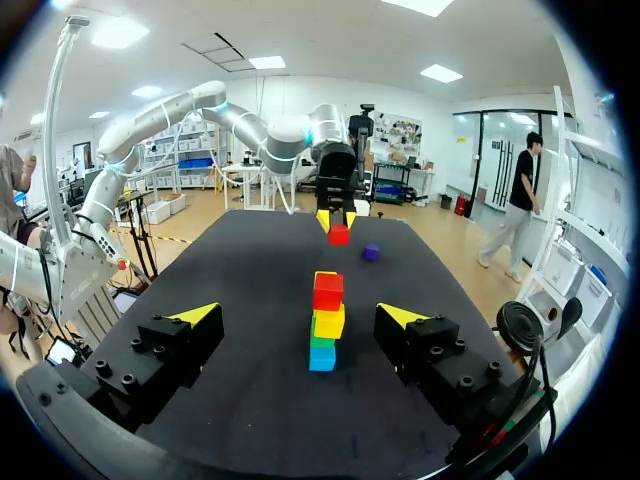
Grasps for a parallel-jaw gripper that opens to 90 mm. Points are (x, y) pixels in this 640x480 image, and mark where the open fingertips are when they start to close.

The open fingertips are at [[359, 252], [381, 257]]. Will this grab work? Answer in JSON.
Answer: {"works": true}

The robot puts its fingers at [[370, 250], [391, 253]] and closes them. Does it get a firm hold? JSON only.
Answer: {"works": false, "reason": "misses"}

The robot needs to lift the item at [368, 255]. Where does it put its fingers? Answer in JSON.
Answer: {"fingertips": [[359, 255], [379, 254]]}

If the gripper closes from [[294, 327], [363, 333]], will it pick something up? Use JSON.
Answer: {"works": false, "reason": "misses"}

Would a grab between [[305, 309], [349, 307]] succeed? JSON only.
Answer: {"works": true}

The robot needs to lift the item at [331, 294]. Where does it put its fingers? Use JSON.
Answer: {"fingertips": [[302, 305], [352, 308]]}

